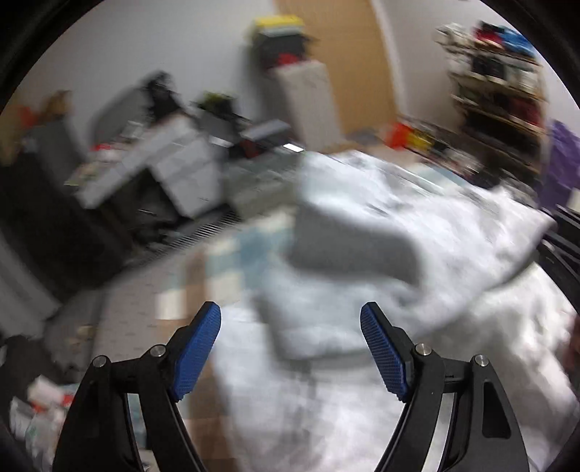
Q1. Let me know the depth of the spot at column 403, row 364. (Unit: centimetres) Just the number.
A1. 6.4

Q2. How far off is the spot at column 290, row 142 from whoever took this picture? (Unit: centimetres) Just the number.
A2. 99.4

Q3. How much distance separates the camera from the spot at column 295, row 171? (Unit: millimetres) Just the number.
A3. 1013

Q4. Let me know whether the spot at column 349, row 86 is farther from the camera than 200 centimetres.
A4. nope

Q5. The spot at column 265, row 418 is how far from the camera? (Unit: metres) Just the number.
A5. 0.155

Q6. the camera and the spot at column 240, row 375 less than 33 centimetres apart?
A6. yep

